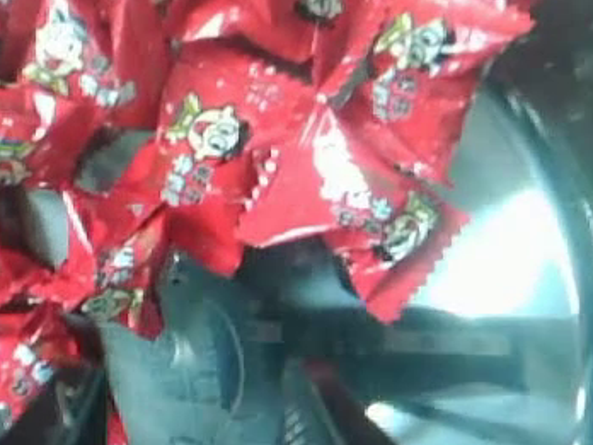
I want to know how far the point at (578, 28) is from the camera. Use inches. 6.2
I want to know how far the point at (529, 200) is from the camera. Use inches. 7.1
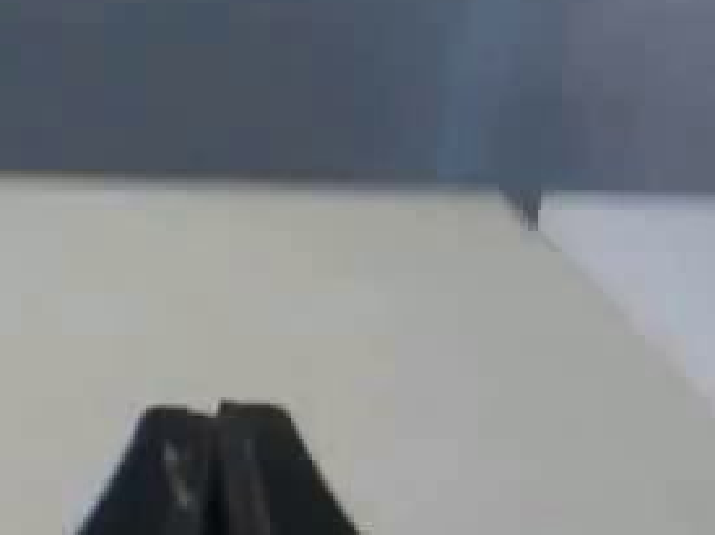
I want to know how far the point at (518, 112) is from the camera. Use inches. 43.1
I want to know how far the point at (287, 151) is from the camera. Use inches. 40.9
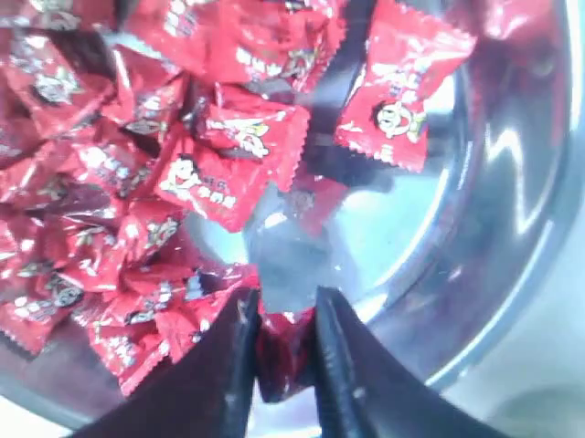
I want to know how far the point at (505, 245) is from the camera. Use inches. 5.4
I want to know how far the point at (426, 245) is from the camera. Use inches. 6.6
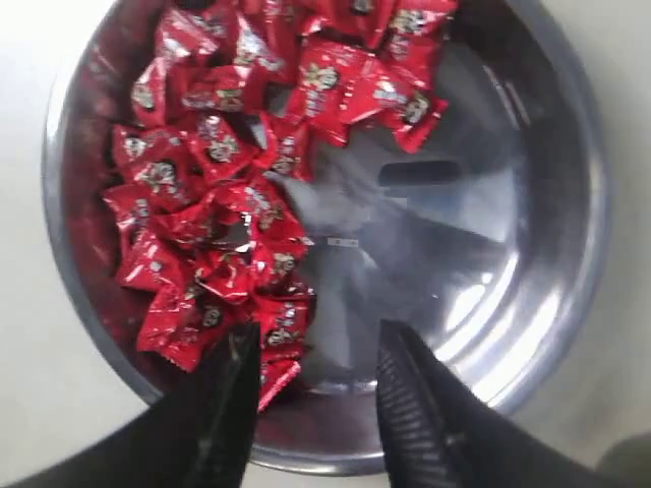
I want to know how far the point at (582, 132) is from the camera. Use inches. 7.1
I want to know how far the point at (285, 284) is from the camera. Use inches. 9.2
